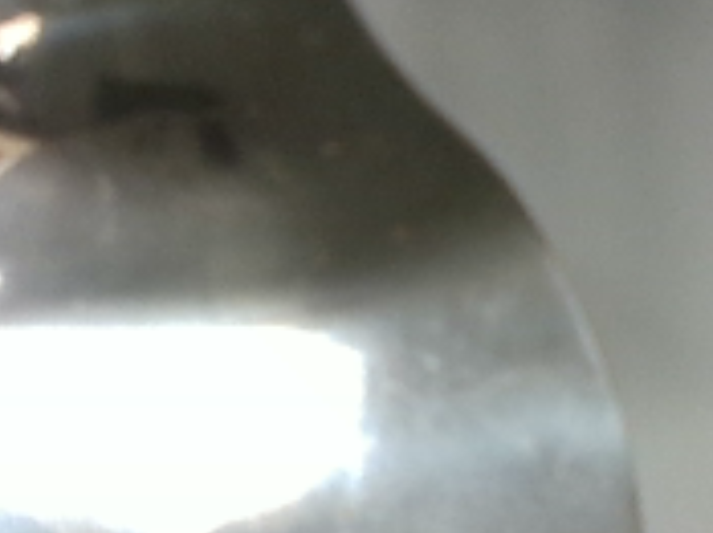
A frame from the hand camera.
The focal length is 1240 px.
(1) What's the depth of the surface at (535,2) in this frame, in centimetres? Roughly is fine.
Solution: 16cm
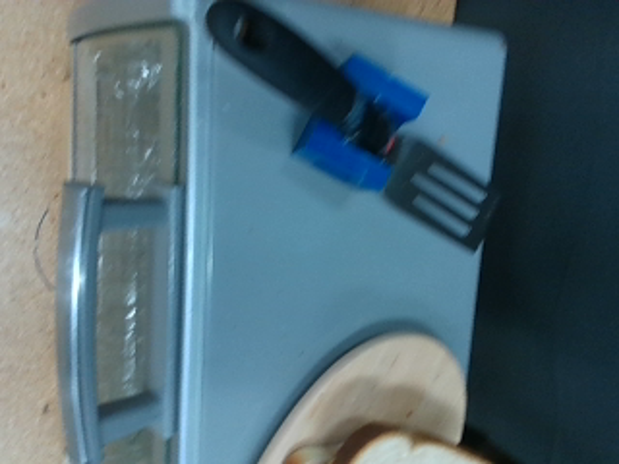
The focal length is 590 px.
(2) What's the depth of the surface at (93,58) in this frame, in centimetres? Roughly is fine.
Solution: 37cm
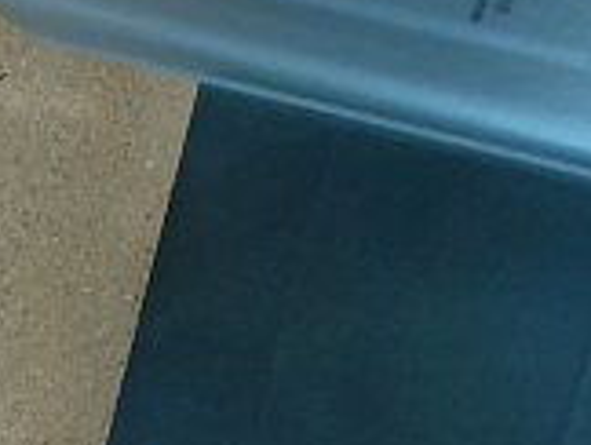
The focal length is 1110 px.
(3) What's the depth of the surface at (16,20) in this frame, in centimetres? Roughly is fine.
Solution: 15cm
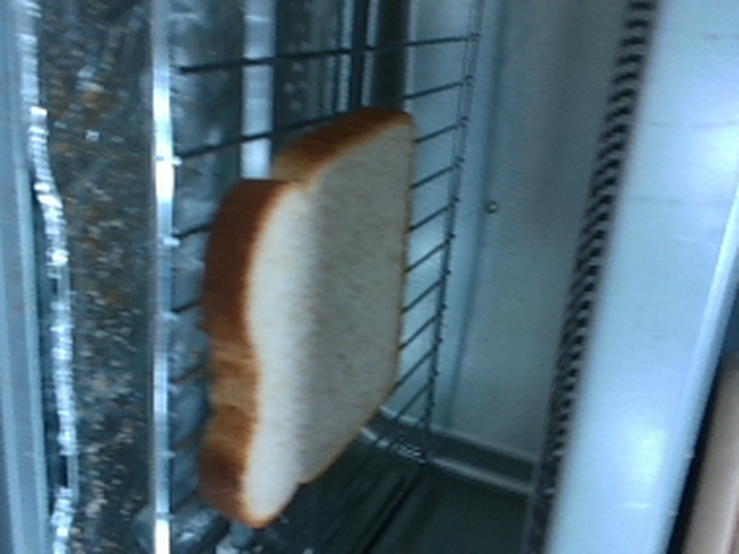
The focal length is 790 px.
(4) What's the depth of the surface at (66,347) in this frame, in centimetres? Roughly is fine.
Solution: 21cm
